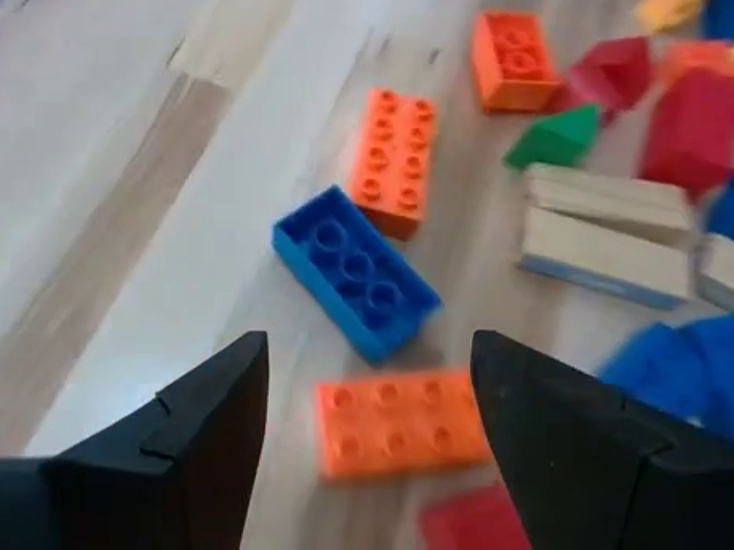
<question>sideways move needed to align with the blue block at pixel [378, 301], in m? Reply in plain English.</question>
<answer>The side offset from the fingertips to the blue block at pixel [378, 301] works out to 0.011 m right.</answer>
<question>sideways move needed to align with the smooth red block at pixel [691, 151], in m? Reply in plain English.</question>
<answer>The side offset from the fingertips to the smooth red block at pixel [691, 151] works out to 0.158 m right.</answer>
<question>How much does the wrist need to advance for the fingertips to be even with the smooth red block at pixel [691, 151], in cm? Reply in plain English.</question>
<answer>To be level with the smooth red block at pixel [691, 151], the gripper must still advance 14.2 cm.</answer>
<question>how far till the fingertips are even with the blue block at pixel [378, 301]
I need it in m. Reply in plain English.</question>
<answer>Looking down the gripper's axis, the fingertips are behind the blue block at pixel [378, 301] by 0.083 m.</answer>
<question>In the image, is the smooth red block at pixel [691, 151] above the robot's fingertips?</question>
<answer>Yes.</answer>
